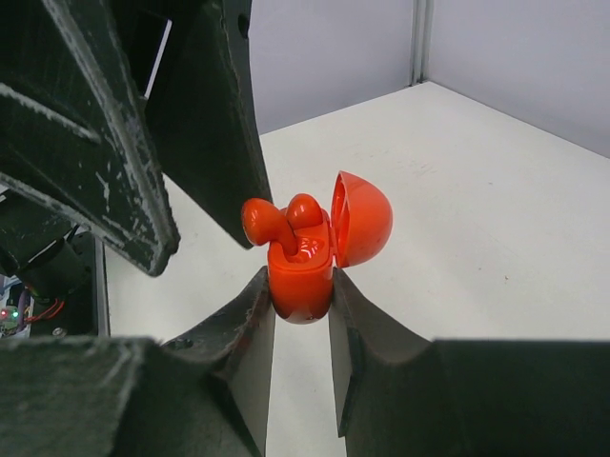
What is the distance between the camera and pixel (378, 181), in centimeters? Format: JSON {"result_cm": 56}
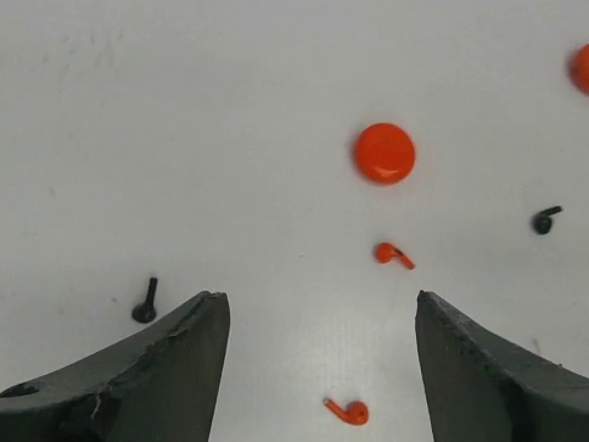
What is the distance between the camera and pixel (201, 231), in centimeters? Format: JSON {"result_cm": 35}
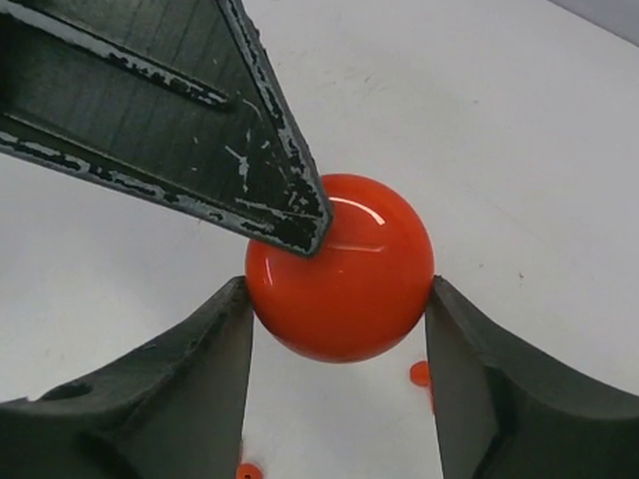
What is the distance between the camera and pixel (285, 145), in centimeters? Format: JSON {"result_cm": 11}
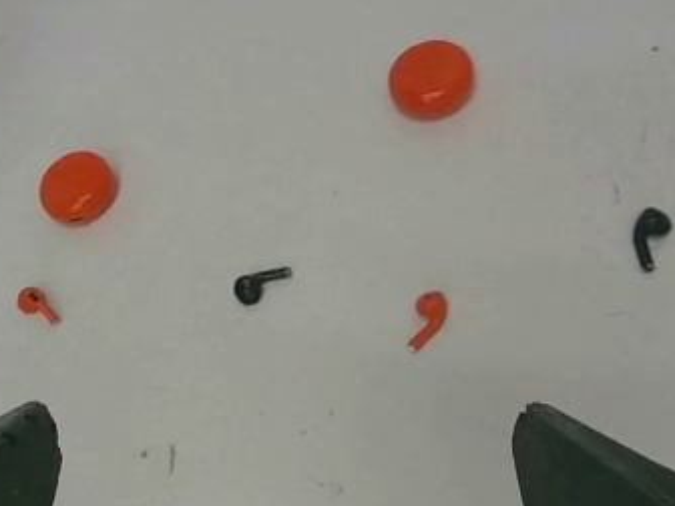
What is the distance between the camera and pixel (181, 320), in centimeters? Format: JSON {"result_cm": 43}
